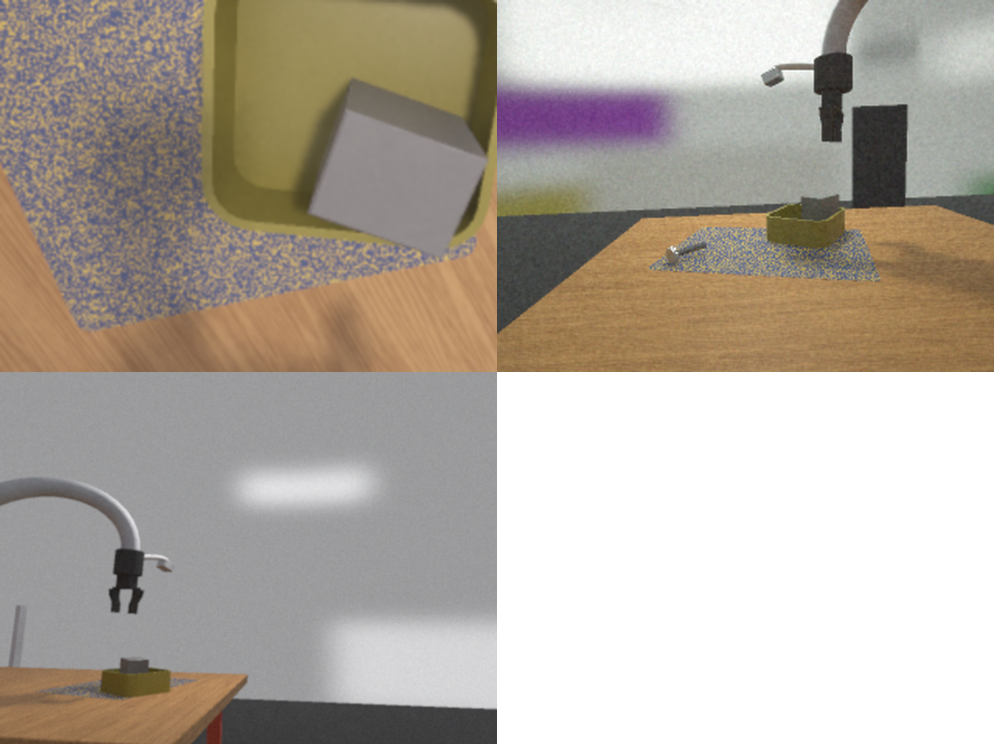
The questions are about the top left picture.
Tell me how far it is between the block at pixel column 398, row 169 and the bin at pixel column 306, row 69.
approx. 9.8 cm
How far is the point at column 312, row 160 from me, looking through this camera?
approx. 33.3 cm
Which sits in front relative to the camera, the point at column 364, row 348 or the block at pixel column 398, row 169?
the block at pixel column 398, row 169
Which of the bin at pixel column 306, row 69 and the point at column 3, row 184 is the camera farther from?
the point at column 3, row 184
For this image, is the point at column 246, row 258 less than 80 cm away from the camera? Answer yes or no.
yes
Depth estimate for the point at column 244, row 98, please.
approx. 32.8 cm
